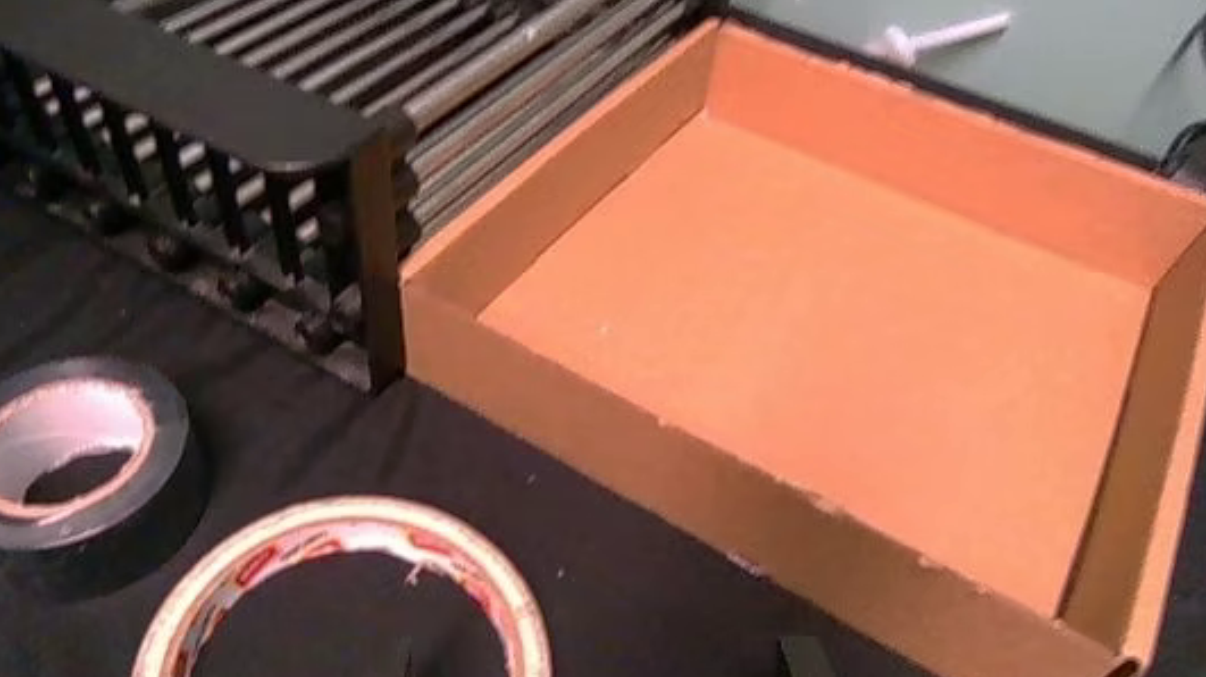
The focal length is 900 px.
> How wide should I open the fingers to get around the brown box at pixel [884, 337]?
About 202 millimeters
> Quick one: depth of the roll at pixel [76, 539]?
About 201 millimeters
> Camera-to-brown box at pixel [884, 337] range?
About 298 millimeters
